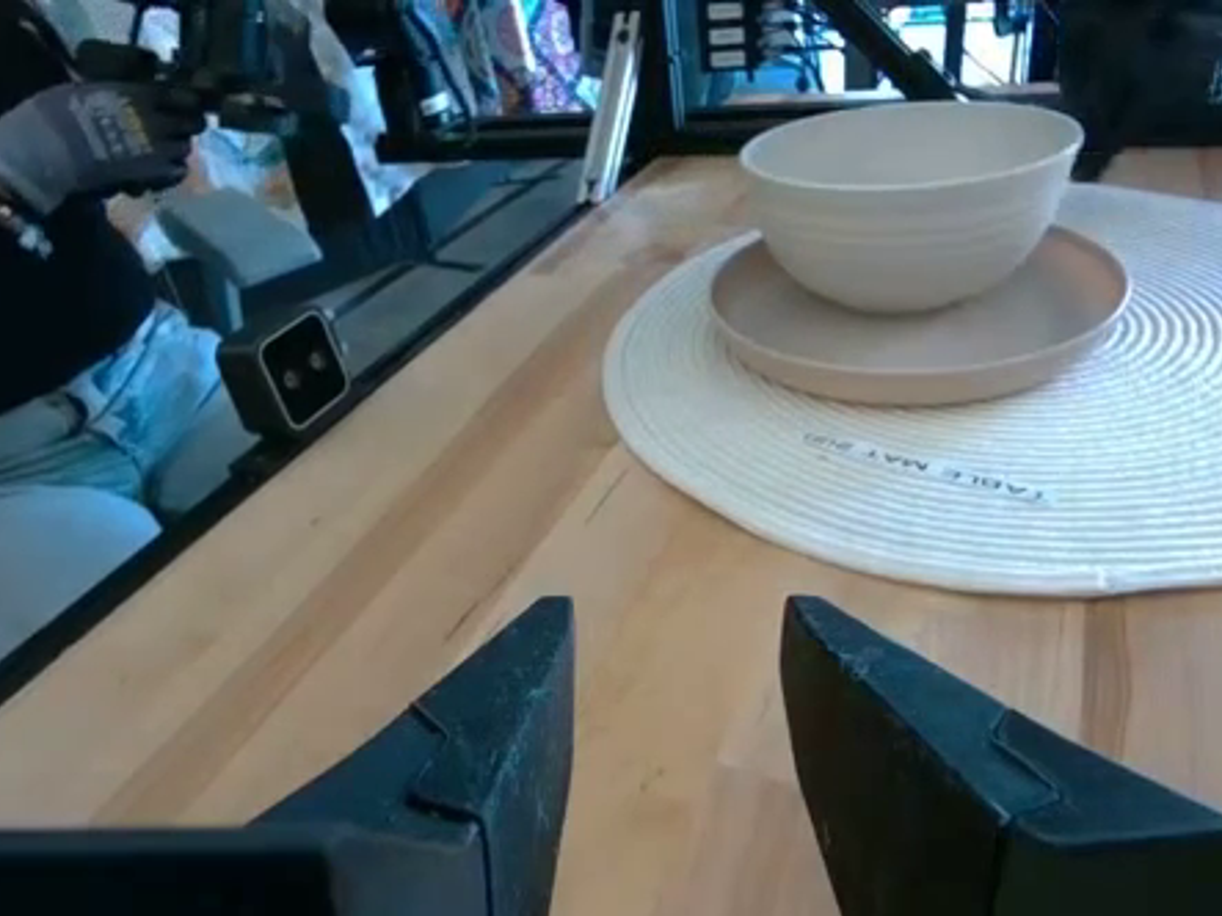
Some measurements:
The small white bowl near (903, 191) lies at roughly 14 inches from the camera.
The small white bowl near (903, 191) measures 5 inches across.
